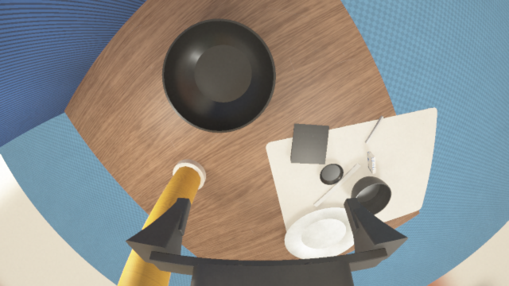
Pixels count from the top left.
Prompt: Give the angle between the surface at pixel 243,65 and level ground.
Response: 0°

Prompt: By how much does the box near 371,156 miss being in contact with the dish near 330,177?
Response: 7.4 cm

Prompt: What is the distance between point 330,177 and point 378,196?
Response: 17.5 cm

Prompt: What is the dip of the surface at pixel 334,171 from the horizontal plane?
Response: 0°

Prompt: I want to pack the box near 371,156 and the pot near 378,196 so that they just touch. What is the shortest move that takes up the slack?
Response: 1.4 cm

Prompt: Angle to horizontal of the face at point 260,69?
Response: 41°

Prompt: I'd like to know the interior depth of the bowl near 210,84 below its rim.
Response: 6.4 cm

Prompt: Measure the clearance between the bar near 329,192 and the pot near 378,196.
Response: 2.9 cm

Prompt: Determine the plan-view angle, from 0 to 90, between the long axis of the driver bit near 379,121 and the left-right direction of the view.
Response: 66°

